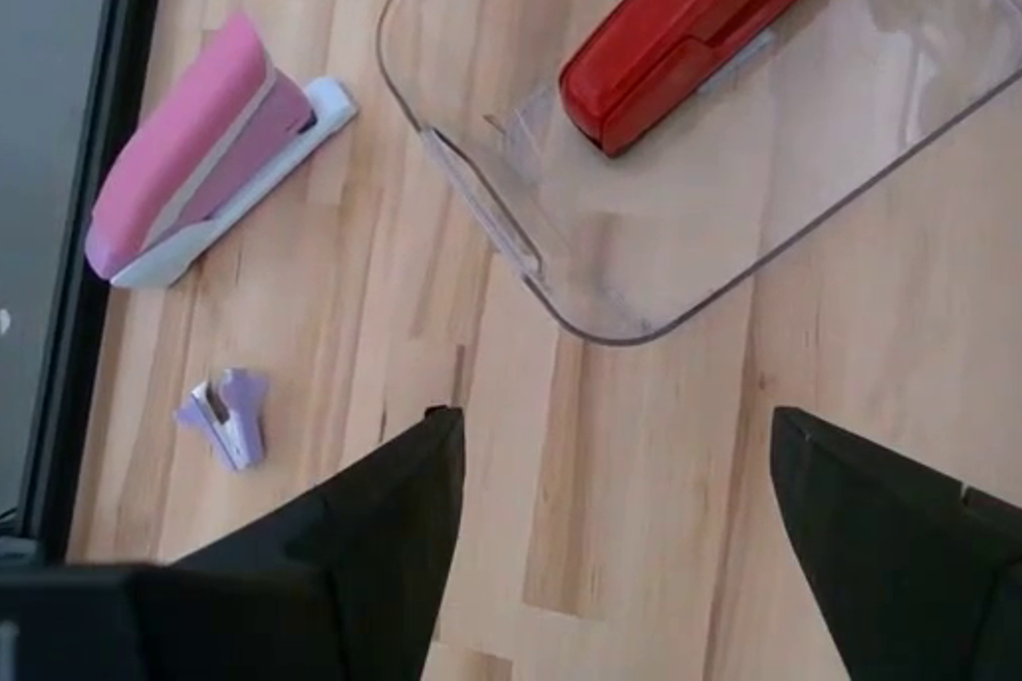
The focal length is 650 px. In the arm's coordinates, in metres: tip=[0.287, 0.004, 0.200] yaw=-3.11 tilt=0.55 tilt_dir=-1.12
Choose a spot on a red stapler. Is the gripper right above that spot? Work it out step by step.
Red stapler: at (699, 8)
Going straight down, the gripper lands at: (694, 431)
Offset right in the picture ~ 0.013 m
Offset up in the picture ~ 0.176 m
Picture right, in the arm's axes = (cos(yaw), sin(yaw)) = (cos(-3.11), sin(-3.11)) = (-1.000, -0.032)
Picture up, in the arm's axes = (-sin(yaw), cos(yaw)) = (0.032, -1.000)
Move = offset right * picture right + offset up * picture up = 0.013 * (-1.000, -0.032) + 0.176 * (0.032, -1.000) = (-0.007, -0.176) m
Target = tip + move = (0.287, 0.004) + (-0.007, -0.176) = (0.280, -0.172) m
Distance to move = sqrt((-0.007)**2 + (-0.176)**2) = 0.176 m
Lined up (within 0.02 m)? 0.176 >= 0.02, so no
